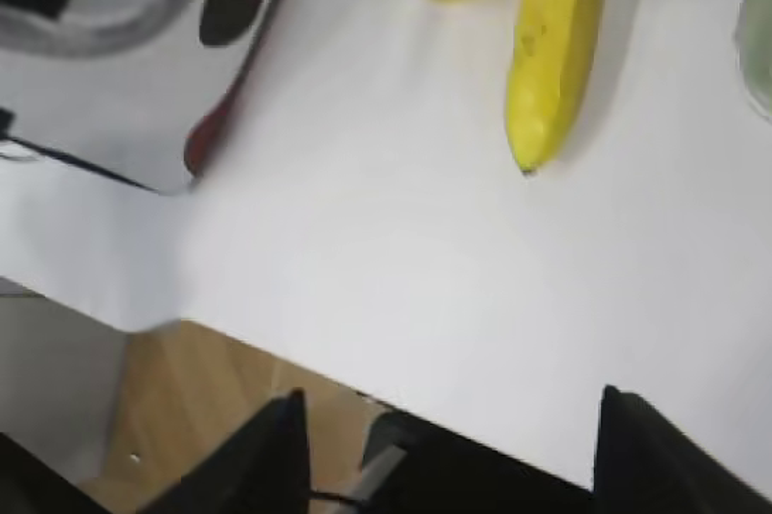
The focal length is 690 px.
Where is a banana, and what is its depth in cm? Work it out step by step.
Pixel: (550, 60)
Endpoints: (511, 68), (587, 80)
Size in pixels = √((587 − 511)² + (80 − 68)²) = 77 px
True size ≈ 3.4 cm
Depth = focal length × true size / size in pixels = 690 × 3.4 / 77 = 30.5 cm
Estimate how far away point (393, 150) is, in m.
0.38
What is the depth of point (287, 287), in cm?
40.5
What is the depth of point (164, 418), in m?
1.57
